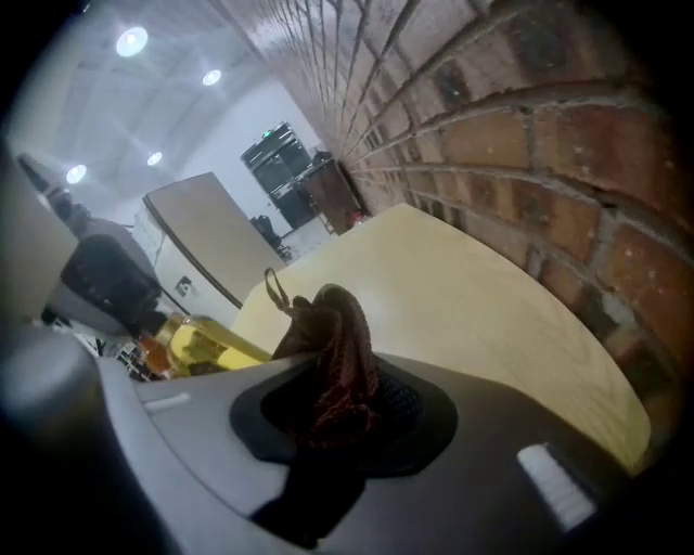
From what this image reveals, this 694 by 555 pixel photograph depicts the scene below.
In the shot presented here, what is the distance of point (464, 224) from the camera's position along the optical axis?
0.223 meters

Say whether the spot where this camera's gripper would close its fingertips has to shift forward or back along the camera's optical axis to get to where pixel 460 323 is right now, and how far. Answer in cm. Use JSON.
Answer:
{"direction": "forward", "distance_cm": 3.4}

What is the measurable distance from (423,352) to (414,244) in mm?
191

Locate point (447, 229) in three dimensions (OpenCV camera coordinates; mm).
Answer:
(175, -74, 258)

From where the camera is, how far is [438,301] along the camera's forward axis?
6.78 inches

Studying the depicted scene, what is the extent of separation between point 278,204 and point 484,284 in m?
5.269

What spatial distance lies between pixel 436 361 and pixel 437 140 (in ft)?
0.865

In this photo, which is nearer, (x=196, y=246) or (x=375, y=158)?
(x=375, y=158)

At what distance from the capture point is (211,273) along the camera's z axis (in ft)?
4.117

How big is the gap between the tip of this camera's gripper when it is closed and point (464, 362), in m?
0.110

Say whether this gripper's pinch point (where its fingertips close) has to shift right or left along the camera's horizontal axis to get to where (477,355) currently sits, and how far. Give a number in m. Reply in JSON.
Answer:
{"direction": "right", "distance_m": 0.119}

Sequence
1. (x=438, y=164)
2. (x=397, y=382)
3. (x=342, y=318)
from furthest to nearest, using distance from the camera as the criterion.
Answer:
(x=438, y=164), (x=342, y=318), (x=397, y=382)

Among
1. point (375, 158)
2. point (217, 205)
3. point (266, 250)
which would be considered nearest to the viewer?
point (375, 158)

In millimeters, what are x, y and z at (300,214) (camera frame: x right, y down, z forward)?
(-1429, -1739, 4717)

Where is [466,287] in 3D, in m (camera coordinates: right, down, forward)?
(0.136, 0.019, 0.163)

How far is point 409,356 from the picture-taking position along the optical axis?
0.477ft

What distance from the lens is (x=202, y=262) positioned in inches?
46.68

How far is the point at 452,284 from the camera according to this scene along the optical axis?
6.98 inches

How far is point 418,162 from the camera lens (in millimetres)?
253

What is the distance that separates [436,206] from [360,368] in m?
0.318

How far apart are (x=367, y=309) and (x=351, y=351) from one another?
0.142 meters

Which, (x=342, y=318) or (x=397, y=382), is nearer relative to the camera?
(x=397, y=382)

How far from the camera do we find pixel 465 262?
0.617 ft

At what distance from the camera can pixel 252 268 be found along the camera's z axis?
1694 millimetres

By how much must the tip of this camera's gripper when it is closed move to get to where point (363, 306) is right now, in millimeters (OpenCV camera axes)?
(30, -3, 125)

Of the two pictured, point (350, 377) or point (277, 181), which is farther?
point (277, 181)

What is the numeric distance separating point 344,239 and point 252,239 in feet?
5.876
